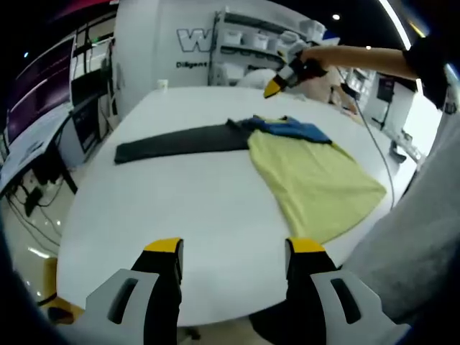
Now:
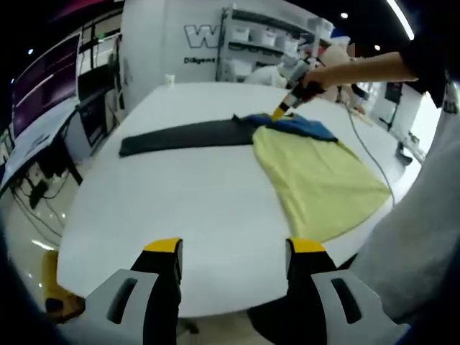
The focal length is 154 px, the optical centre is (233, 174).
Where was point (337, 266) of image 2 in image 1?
[336, 266]
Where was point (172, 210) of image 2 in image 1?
[171, 218]
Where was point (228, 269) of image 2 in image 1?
[230, 274]
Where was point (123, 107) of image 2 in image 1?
[116, 113]
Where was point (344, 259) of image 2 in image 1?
[343, 260]
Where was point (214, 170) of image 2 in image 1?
[211, 176]
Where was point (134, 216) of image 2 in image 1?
[132, 225]
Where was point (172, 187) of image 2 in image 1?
[170, 195]
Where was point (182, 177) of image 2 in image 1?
[179, 184]
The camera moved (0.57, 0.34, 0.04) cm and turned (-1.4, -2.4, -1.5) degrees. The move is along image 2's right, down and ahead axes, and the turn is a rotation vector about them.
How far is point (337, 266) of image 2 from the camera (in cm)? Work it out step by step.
In image 1: (336, 266)
Lens distortion: too large to triangulate
Depth by eye ≈ 14.8 cm
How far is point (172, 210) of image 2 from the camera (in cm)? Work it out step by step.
In image 1: (171, 218)
Lens distortion: too large to triangulate
Depth by eye ≈ 20.1 cm
